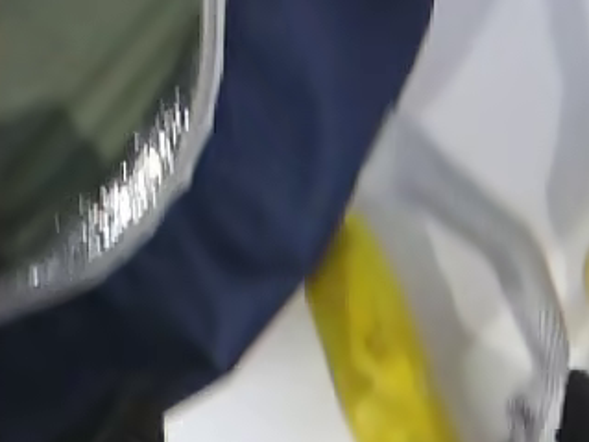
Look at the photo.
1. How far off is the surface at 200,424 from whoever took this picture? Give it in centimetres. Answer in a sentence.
Relative to the camera, the surface at 200,424 sits at a depth of 33.0 centimetres.
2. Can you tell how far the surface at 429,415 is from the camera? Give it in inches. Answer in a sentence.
The camera sees the surface at 429,415 at a depth of 11.0 inches.
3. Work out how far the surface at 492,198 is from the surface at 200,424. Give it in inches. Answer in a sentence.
The direct distance between the surface at 492,198 and the surface at 200,424 works out to 5.2 inches.
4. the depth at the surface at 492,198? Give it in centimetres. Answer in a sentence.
From the viewpoint of this photo, the surface at 492,198 is 30.0 centimetres away.
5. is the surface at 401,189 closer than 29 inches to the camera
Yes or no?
yes
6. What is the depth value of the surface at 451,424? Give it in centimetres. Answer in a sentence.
The surface at 451,424 appears at a camera distance of 28.7 centimetres.
